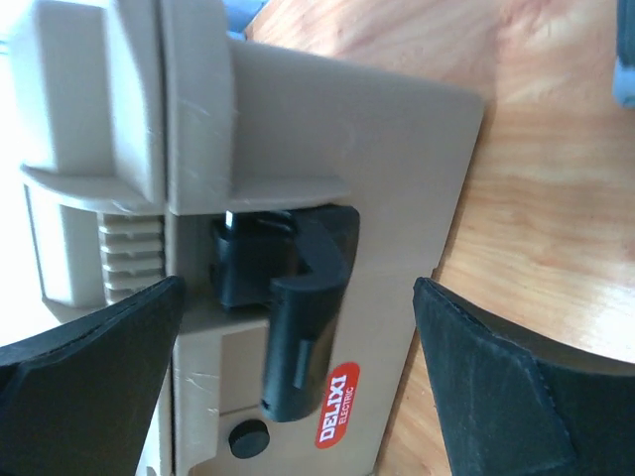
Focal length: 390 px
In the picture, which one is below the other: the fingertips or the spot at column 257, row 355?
The spot at column 257, row 355

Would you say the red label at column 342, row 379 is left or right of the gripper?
Right

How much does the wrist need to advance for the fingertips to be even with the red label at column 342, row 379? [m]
0.011 m

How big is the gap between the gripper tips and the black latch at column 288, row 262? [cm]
1.1 cm

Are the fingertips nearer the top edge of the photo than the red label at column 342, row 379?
Yes

